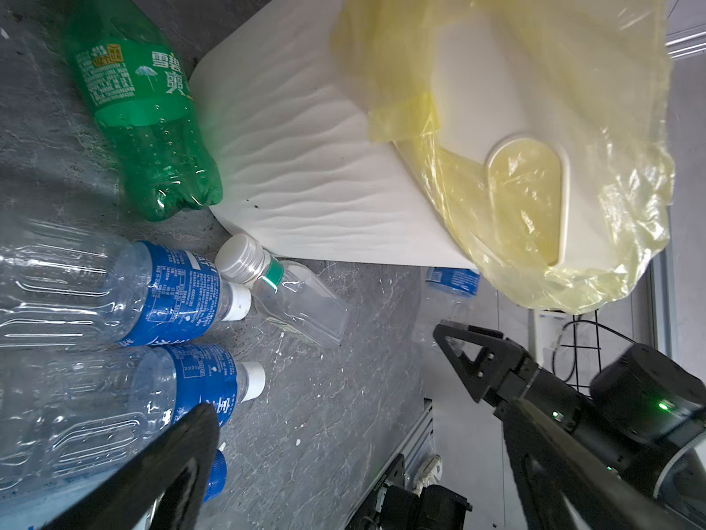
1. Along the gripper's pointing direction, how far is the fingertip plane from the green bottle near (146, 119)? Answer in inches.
5.5
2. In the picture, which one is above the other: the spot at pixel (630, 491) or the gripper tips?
the gripper tips
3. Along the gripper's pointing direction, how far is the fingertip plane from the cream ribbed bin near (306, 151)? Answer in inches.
5.2
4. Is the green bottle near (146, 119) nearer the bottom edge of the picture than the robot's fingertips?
no
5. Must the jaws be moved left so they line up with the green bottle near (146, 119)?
yes
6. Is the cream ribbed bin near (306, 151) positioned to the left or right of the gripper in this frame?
left
